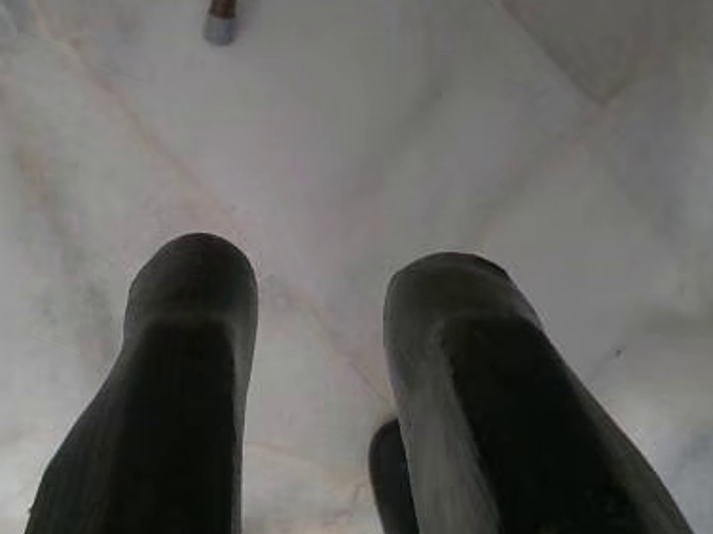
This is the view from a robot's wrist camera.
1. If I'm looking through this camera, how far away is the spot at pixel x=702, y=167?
65.0 cm.
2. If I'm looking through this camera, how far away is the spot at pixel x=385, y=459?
64.3 cm.
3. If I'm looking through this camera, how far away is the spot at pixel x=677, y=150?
65.0 cm.
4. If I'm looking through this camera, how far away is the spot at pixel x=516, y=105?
65.0 cm.
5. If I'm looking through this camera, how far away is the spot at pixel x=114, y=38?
64.8 cm.
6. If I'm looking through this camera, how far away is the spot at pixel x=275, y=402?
65.3 cm.
